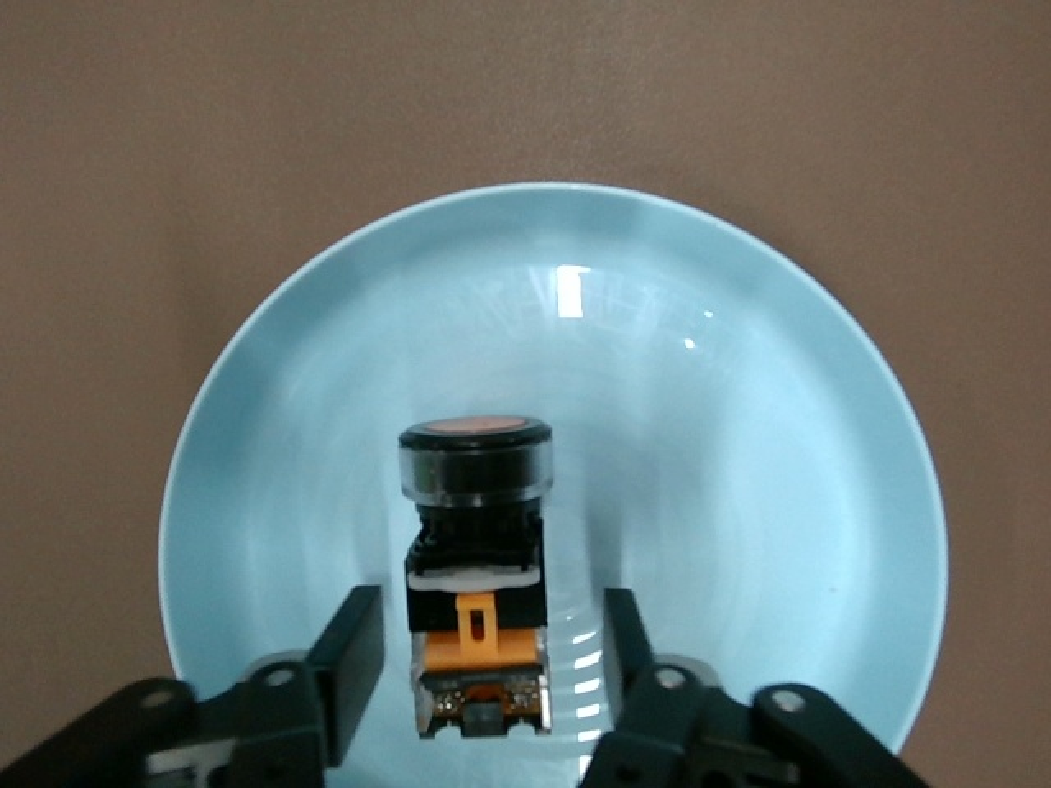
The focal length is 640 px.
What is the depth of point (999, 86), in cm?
15.7
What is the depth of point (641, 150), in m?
0.160
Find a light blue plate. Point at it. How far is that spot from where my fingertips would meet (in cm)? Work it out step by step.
Where the fingertips would meet: at (490, 641), depth ≈ 16.4 cm
Light blue plate: at (746, 480), depth ≈ 16.3 cm
Forward = object depth - fingertip depth = 16.3 - 16.4 = -0.1 cm
Right of the fingertips ≈ 6.6 cm
Down from the fingertips ≈ -4.2 cm
Distance = √(forward² + right² + down²) = √((-0.1)² + 6.6² + (-4.2)²) = 7.8 cm
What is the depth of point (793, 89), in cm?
15.8
